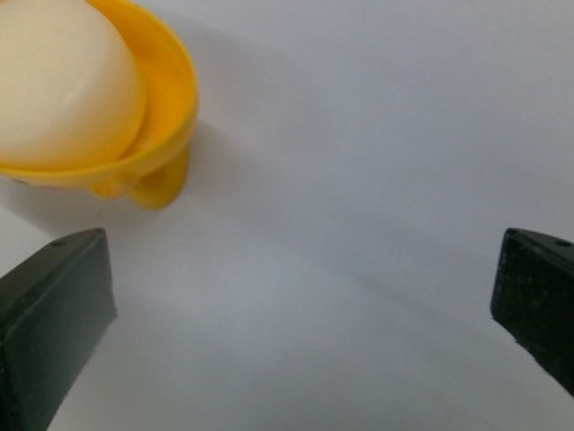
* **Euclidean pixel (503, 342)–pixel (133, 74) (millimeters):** 162
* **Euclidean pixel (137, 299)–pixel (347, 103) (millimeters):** 127
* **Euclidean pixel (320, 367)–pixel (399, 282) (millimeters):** 44
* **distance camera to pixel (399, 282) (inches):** 6.1
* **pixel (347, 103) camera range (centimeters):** 17.8
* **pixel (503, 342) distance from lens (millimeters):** 145
